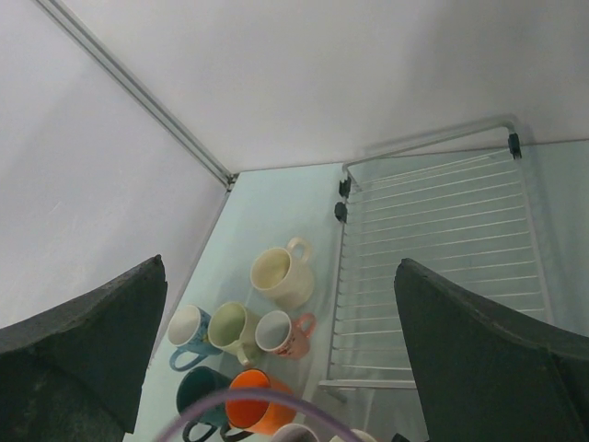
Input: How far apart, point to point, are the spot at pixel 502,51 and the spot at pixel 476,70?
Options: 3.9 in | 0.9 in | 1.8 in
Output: 1.8 in
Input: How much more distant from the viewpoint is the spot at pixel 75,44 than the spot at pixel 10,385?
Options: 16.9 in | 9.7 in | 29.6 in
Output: 29.6 in
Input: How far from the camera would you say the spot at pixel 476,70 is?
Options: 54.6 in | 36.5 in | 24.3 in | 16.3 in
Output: 24.3 in
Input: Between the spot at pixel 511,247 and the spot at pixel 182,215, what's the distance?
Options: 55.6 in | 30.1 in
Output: 30.1 in
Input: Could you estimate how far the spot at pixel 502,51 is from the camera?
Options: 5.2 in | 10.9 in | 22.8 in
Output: 22.8 in
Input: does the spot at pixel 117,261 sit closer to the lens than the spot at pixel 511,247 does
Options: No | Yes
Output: No
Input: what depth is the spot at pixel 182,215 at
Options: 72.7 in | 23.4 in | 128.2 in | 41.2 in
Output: 41.2 in
